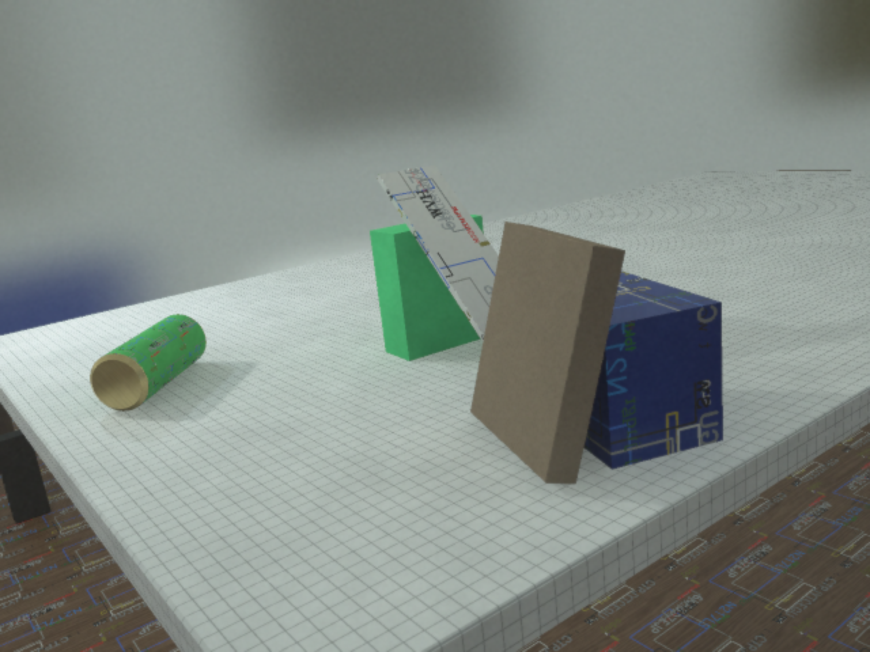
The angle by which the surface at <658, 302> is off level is 0°.
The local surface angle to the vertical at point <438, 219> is 47°.
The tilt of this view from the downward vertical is 74°.
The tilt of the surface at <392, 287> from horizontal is 90°.
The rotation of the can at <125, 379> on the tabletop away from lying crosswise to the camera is 83°.
